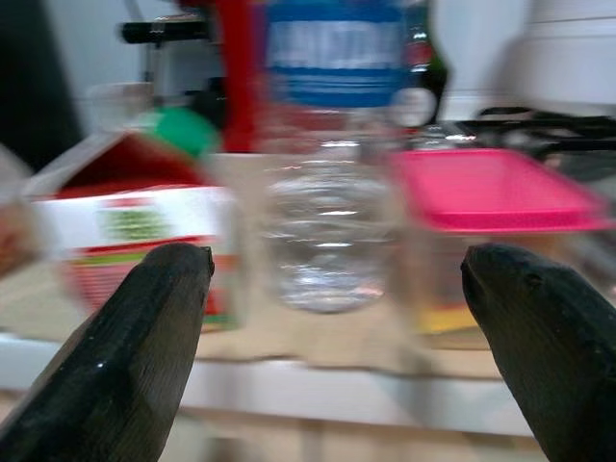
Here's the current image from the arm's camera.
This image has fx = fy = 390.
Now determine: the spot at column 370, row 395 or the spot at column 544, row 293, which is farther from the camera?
The spot at column 370, row 395
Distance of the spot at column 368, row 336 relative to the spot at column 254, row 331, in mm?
Approx. 52 millimeters
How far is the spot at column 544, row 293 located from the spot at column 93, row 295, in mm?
Approx. 153 millimeters
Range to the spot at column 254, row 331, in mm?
Approx. 180 millimeters
